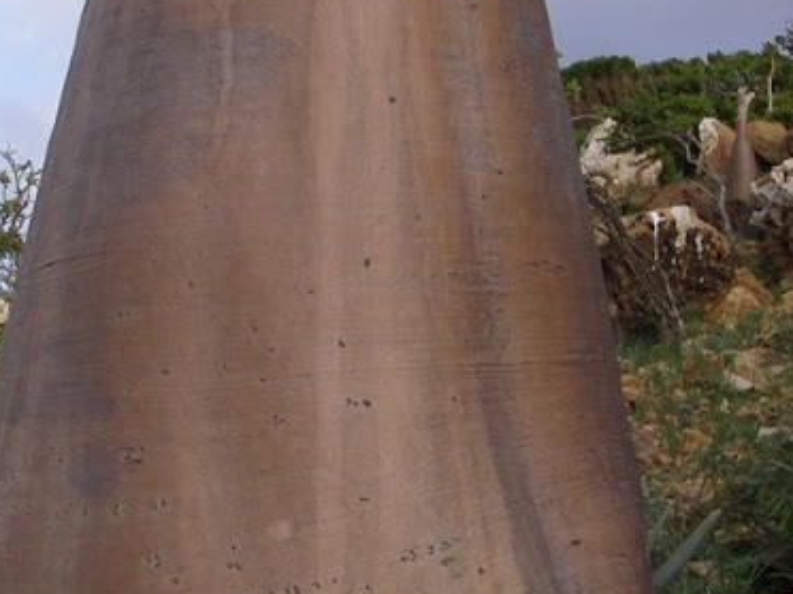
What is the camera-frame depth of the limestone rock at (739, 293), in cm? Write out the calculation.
Edge pixels: (749, 269), (712, 320)
Real size across the line of sight ≈ 27.7 cm
Size in the image = sqrt((749 - 712)^2 + (320 - 269)^2) = 63 px
Focal length ≈ 1700 px
Distance from the camera = focal length * real size / size in the image = 1700 * 27.7 / 63 = 747.5 cm
